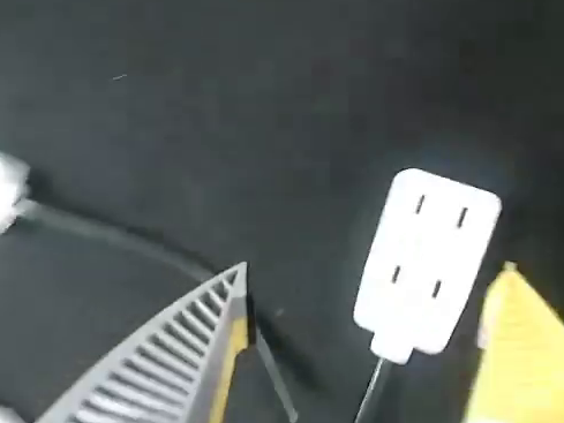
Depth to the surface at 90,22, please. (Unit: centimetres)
Somewhere near 20.3 cm.
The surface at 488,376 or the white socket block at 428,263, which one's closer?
The surface at 488,376 is closest.
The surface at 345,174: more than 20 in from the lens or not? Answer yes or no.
No
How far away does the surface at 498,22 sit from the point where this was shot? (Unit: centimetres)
About 17.1 cm.
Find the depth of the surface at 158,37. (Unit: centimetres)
About 19.6 cm from the camera.
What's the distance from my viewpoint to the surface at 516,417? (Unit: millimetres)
I'd estimate 84 mm.
